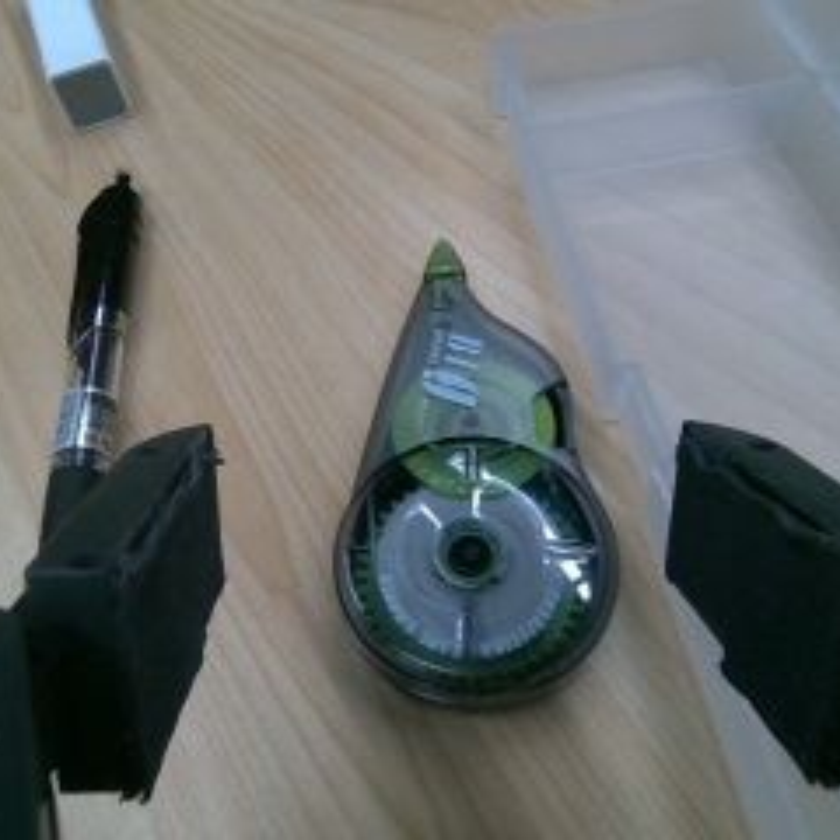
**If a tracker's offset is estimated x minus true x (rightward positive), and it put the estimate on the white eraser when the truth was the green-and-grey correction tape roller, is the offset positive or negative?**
negative

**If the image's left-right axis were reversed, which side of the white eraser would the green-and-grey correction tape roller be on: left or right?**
left

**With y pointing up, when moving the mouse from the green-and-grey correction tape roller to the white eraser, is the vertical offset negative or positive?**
positive

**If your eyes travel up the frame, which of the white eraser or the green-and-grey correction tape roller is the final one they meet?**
the white eraser

